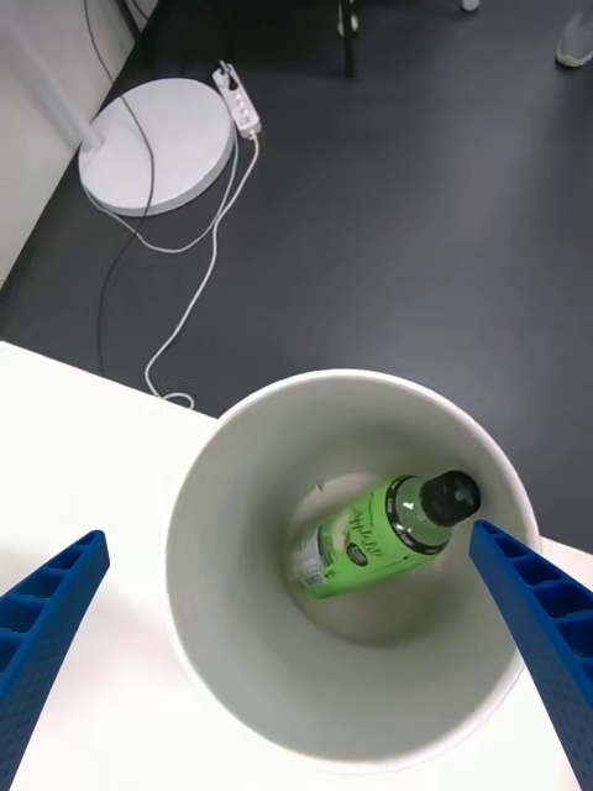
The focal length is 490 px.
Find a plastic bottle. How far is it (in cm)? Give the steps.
Position in the image: (370, 539)
Edges: (365, 491), (402, 573)
Size in pixels = √((402 − 365)² + (573 − 491)²) = 90 px
True size ≈ 6.1 cm
Depth = focal length × true size ÷ size in pixels = 490 × 6.1 ÷ 90 = 33.2 cm
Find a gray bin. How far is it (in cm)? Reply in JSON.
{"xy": [209, 618], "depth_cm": 30.3}
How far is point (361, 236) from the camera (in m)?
1.41
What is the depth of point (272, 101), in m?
1.66
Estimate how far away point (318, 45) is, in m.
1.71
